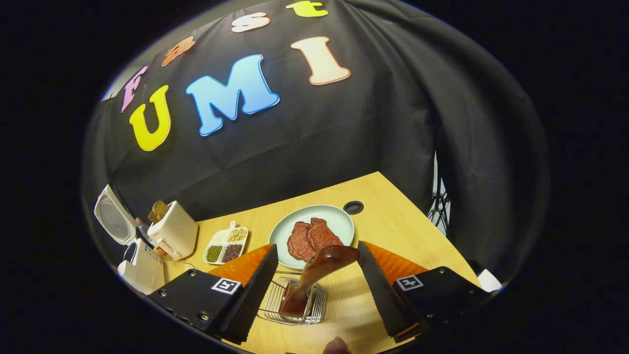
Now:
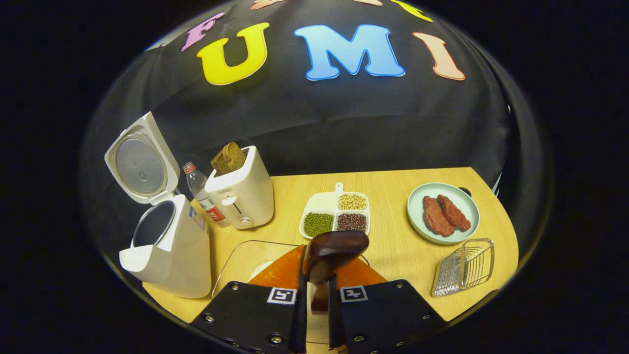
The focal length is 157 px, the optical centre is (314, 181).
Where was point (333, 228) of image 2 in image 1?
[220, 255]
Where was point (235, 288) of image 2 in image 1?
on the gripper
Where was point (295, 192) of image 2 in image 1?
[210, 231]
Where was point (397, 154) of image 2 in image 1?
[293, 181]
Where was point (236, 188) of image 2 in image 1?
[160, 233]
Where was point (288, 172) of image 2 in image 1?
[209, 217]
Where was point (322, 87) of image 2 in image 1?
[215, 139]
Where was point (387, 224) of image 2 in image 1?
hidden
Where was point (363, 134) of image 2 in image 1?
[254, 172]
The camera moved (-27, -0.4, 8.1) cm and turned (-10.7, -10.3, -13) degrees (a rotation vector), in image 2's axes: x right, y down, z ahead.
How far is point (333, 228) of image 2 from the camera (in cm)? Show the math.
In image 1: (220, 255)
Lens distortion: too large to triangulate
Depth by eye: about 31.7 cm
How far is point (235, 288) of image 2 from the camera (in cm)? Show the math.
In image 1: it moves with the camera, so can't triangulate
Depth by eye: about 5.8 cm
